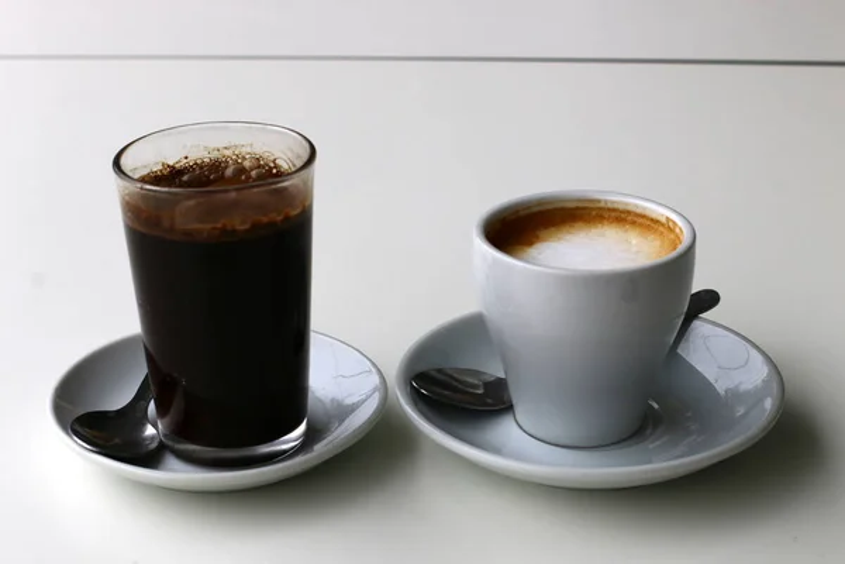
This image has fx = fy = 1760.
What is the distance between the camera and the white ceramic cup (cm)? Tell me briefly.
Answer:
Looks like 55.0 cm.
How much further away from here is the spot at (331, 272) than the metal spoon on saucer at (496, 388) (cm)? Tell me briefly.
Answer:
by 14.0 cm
Does the gap between the lens and the drinking glass of coffee at (221, 284) exceed 40 cm? True or false?
Answer:
true
So how far away from us is the spot at (180, 422) in this picture (cm)? Tell me briefly.
Answer:
Roughly 56.1 cm from the viewpoint.
Find the real distance, not the image one, between the white saucer at (669, 434) and the white ceramic cup at (583, 329). (in cm) Tell me briefly.
Answer:
~5.4 cm
Say the depth of the white saucer at (669, 434). (in cm) Tell me briefly.
Answer:
I'd say 57.6 cm.
